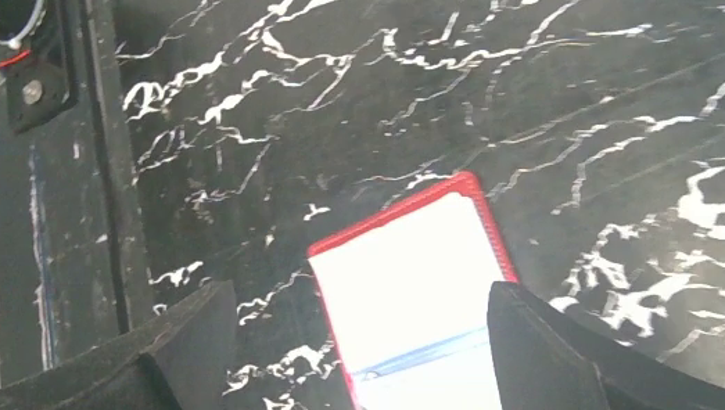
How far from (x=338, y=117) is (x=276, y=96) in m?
0.049

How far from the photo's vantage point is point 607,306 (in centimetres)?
27.1

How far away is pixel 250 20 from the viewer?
1.301ft

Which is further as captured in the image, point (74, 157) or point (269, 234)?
point (74, 157)

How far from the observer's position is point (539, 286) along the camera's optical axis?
0.939ft

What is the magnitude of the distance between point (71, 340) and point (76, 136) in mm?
152

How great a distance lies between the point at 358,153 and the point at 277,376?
135mm

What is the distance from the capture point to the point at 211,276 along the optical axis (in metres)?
0.374

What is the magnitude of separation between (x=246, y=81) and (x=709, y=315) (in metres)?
0.290

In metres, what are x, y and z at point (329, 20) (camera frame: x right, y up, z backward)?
(-0.020, 0.113, -0.368)

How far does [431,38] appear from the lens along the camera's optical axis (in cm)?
33.5

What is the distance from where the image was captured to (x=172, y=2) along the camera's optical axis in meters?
0.433

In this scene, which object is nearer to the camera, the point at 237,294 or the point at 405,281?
the point at 405,281

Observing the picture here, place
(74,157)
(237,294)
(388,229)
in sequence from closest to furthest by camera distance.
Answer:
(388,229) → (237,294) → (74,157)

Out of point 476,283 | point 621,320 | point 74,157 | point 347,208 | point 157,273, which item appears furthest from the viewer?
point 74,157

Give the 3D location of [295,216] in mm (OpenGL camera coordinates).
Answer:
(-39, -7, -354)

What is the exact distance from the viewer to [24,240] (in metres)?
0.458

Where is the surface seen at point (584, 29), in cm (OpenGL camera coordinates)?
(11.0, 8.7, -29.8)

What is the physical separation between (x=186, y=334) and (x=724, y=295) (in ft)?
0.770

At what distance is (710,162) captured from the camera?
26.3cm

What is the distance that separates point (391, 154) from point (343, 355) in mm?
112

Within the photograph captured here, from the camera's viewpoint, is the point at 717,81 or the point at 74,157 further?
the point at 74,157

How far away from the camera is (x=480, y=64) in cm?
32.0
